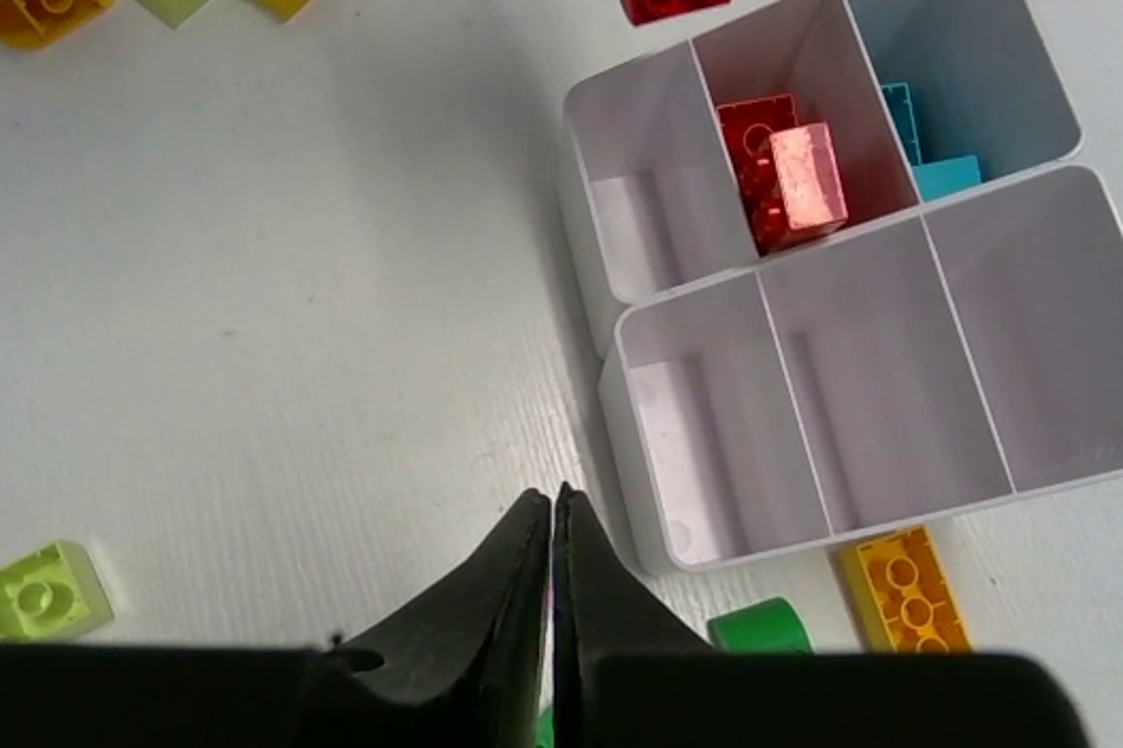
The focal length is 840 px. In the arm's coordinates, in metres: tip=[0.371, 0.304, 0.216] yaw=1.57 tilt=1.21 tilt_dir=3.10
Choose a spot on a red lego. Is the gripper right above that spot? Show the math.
Red lego: at (746, 122)
Going straight down, the gripper lands at: (517, 613)
Offset right in the image ~ 0.078 m
Offset up in the image ~ 0.174 m
Image right, in the arm's axes = (cos(yaw), sin(yaw)) = (cos(1.57), sin(1.57)) = (0.001, 1.000)
Image up, in the arm's axes = (-sin(yaw), cos(yaw)) = (-1.000, 0.001)
Move = offset right * image right + offset up * image up = 0.078 * (0.001, 1.000) + 0.174 * (-1.000, 0.001) = (-0.174, 0.078) m
New position = tip + move = (0.371, 0.304) + (-0.174, 0.078) = (0.197, 0.382) m
Distance to move = sqrt((-0.174)**2 + 0.078**2) = 0.191 m
Lined up (within 0.02 m)? 0.191 >= 0.02, so no
